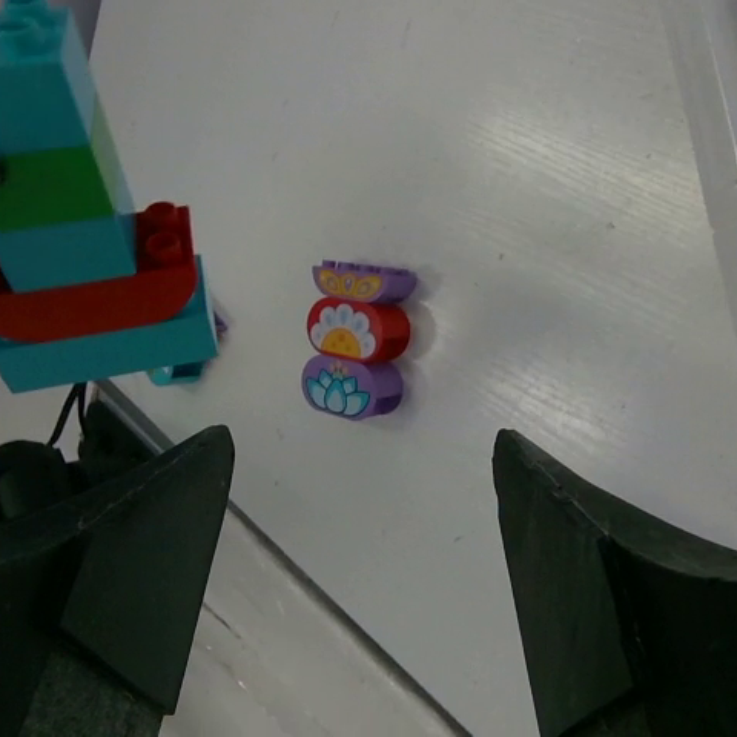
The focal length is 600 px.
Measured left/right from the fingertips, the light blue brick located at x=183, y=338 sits 57 millimetres to the left.
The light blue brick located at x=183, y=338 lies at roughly 188 millimetres from the camera.
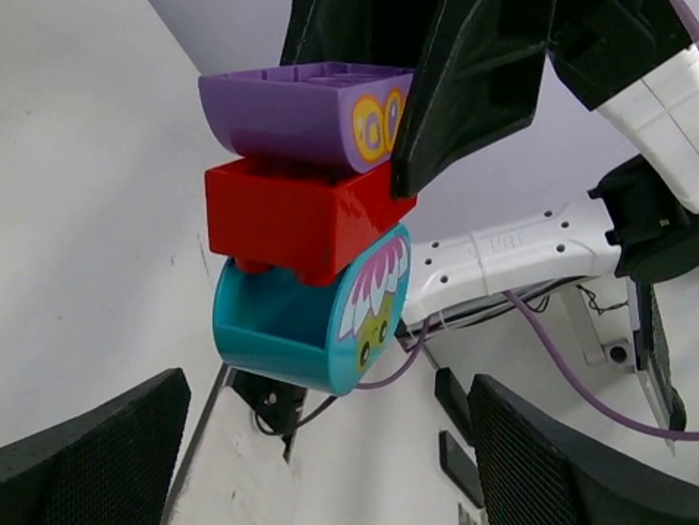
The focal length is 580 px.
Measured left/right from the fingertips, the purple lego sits 3 millimetres to the right.
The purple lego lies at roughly 108 millimetres from the camera.
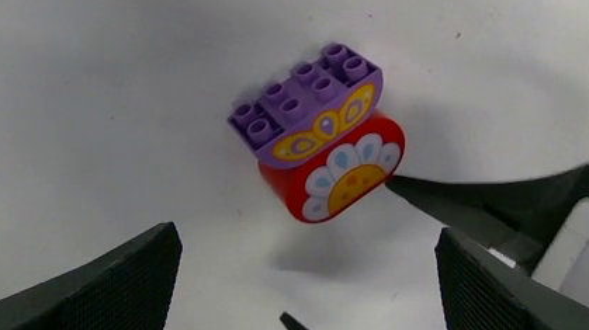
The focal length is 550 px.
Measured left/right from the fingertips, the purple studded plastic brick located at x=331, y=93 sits 6 millimetres to the right.
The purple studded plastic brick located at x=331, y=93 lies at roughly 226 millimetres from the camera.
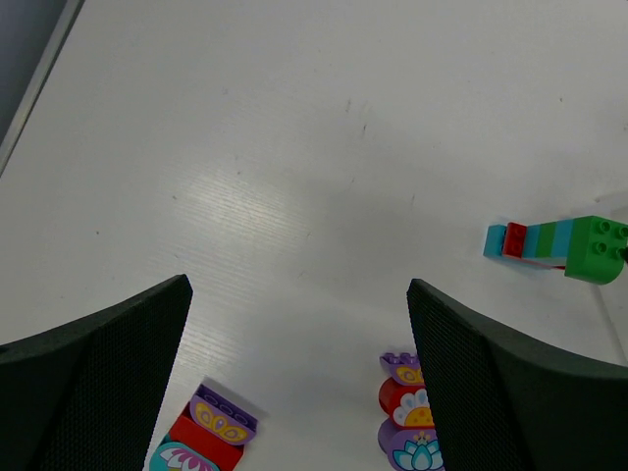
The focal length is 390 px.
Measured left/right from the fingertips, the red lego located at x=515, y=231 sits 194 millimetres to the right.
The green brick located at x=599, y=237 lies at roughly 283 millimetres from the camera.
